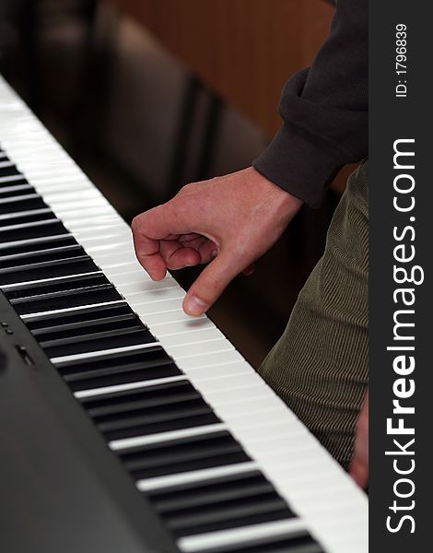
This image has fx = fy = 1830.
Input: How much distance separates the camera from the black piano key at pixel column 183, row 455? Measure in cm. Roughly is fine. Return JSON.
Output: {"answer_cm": 144}
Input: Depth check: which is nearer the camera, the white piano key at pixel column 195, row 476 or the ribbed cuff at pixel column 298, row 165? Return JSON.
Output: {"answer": "white piano key"}
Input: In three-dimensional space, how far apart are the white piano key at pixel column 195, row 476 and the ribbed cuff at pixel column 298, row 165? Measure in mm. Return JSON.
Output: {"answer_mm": 389}
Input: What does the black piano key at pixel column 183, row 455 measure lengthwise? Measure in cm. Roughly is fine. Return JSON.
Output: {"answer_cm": 9}
